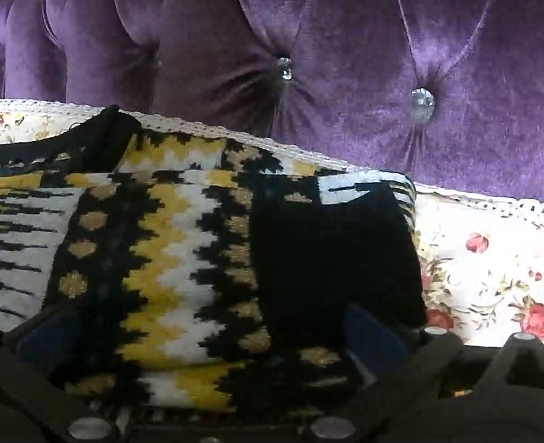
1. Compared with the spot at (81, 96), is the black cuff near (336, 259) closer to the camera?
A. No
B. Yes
B
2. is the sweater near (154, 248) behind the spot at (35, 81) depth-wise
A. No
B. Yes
A
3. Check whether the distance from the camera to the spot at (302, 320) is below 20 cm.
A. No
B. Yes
B
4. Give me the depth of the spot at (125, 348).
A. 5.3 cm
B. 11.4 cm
B
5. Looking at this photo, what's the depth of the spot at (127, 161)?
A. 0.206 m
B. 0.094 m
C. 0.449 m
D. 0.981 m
A
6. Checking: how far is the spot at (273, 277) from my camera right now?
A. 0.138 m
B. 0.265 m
A
